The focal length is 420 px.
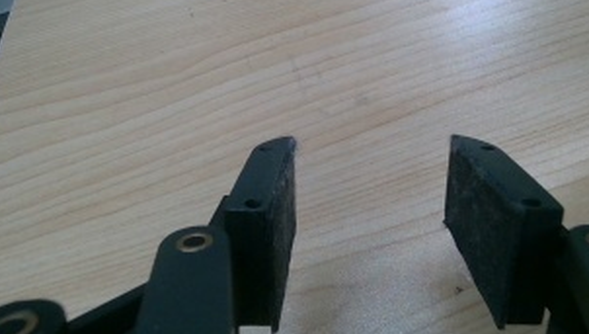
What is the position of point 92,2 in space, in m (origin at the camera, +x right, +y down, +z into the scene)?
(-0.119, -0.097, 0.255)

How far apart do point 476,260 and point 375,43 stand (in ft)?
0.417

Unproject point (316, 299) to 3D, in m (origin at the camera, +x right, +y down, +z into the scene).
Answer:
(0.007, 0.039, 0.128)

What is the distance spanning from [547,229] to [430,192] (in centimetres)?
7.1

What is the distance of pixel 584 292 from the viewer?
59 mm

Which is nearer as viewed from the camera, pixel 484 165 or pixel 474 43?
pixel 484 165

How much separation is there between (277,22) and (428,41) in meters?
0.076

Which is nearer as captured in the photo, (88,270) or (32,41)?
(88,270)

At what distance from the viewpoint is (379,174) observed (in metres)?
0.148

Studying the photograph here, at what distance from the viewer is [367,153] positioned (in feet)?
0.509

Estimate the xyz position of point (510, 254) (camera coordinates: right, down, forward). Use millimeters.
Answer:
(38, 16, 73)

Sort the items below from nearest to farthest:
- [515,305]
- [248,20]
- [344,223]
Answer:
[515,305], [344,223], [248,20]

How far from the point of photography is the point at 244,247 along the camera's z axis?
0.077 metres

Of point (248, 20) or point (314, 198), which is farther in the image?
point (248, 20)

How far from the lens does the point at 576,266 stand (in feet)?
0.203

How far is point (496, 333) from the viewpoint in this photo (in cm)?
11.2

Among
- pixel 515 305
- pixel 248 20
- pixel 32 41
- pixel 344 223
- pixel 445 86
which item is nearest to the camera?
pixel 515 305

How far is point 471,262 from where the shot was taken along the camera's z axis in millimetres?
92

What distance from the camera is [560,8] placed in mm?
182

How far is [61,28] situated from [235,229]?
22.5 centimetres

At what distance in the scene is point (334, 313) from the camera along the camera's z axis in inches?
4.89

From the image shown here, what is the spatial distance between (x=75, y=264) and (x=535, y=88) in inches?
7.10

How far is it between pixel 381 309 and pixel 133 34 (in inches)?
7.44
